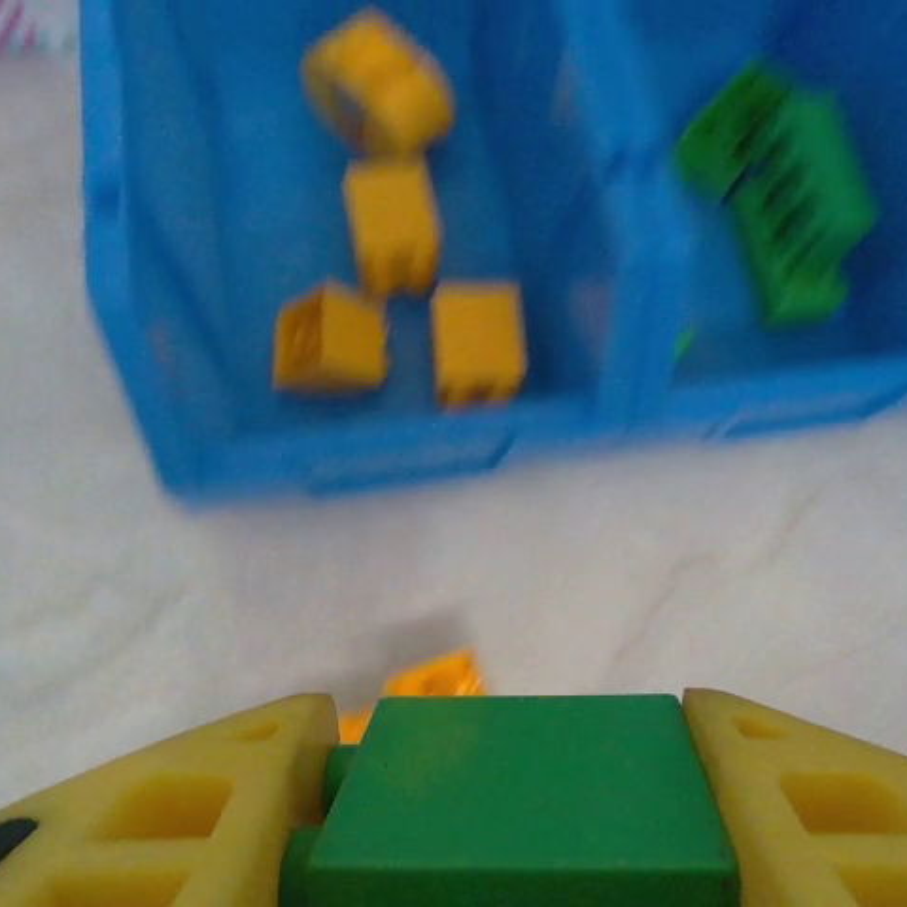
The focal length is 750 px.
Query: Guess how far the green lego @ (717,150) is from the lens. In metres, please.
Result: 0.336 metres
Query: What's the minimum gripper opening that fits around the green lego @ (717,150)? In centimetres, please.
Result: 2.8 centimetres
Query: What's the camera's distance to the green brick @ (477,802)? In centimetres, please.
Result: 7.2 centimetres
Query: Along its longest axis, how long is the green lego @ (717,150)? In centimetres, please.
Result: 6.6 centimetres
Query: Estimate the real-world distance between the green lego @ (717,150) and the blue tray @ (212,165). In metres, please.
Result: 0.224 metres
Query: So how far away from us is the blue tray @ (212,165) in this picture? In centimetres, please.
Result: 31.6 centimetres
